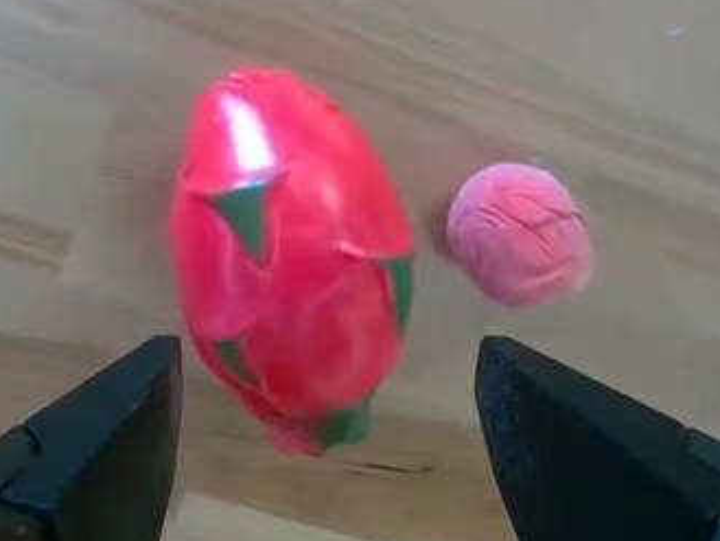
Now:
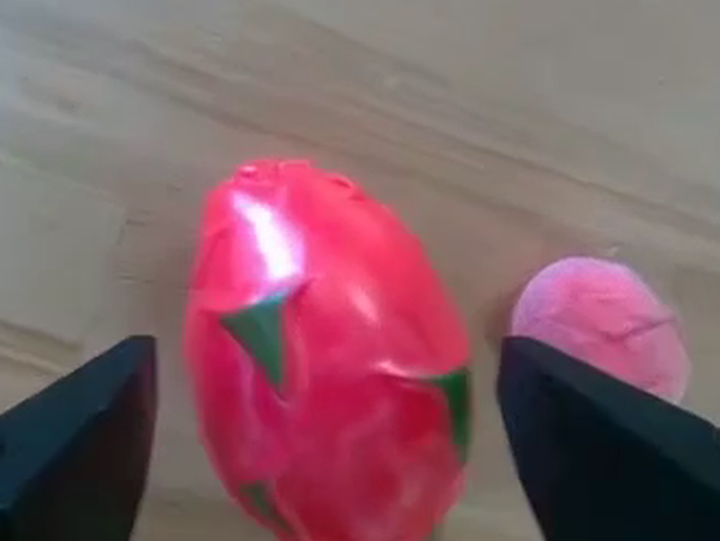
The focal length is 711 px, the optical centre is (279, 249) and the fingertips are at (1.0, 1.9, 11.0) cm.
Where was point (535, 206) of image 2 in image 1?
[472, 119]
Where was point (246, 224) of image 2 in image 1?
[232, 122]
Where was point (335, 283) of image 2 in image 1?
[308, 176]
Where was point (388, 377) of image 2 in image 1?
[346, 255]
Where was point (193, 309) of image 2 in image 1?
[183, 191]
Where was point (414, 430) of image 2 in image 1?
[365, 302]
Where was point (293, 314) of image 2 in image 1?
[272, 199]
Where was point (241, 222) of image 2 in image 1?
[229, 120]
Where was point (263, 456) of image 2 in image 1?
[237, 317]
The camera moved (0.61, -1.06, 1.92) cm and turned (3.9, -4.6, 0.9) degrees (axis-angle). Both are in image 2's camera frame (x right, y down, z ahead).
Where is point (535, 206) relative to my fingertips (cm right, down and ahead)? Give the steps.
Same point in image 1: (472, 119)
Lens distortion: small
With the camera's turn undone = (472, 119) rotated by (-3.9, 4.6, -0.9) degrees = (531, 162)
Shift in y = 162 − 206 = -44 px
Pixels from centre = 162 − 249 = -87 px
Depth = (focal length × move down − pixels from centre × move ahead) ÷ shift = (711 × (-1.06) − (-87) × 1.92) ÷ (-44) = (-753.66 − (-167.04)) ÷ (-44) = -586.62 ÷ (-44) = 13.3 cm
Right of the camera = (x − centre x) × depth ÷ focal length = (535 − 279) × 13.3 ÷ 711 = 4.8 cm
Down from the camera = (y − centre y) × depth ÷ focal length = (206 − 249) × 13.3 ÷ 711 = -0.8 cm
From the fingertips = (right, down, depth) − fingertips = (4.8, -0.8, 13.3) − (1.0, 1.9, 11.0) = (3.8, -2.7, 2.3) cm
Between the fingers? no
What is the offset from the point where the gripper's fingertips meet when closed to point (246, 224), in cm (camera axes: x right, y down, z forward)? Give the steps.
Same point in image 1: (232, 122)
Lens distortion: small
With the camera's turn undone = (232, 122) rotated by (-3.9, 4.6, -0.9) degrees = (288, 172)
Shift in y = 172 − 224 = -52 px
Pixels from centre = 172 − 249 = -77 px
Depth = (focal length × move down − pixels from centre × move ahead) ÷ shift = (711 × (-1.06) − (-77) × 1.92) ÷ (-52) = (-753.66 − (-147.84)) ÷ (-52) = -605.82 ÷ (-52) = 11.7 cm
Right of the camera = (x − centre x) × depth ÷ focal length = (246 − 279) × 11.7 ÷ 711 = -0.5 cm
Down from the camera = (y − centre y) × depth ÷ focal length = (224 − 249) × 11.7 ÷ 711 = -0.4 cm
From the fingertips = (right, down, depth) − fingertips = (-0.5, -0.4, 11.7) − (1.0, 1.9, 11.0) = (-1.5, -2.3, 0.7) cm
Between the fingers? no
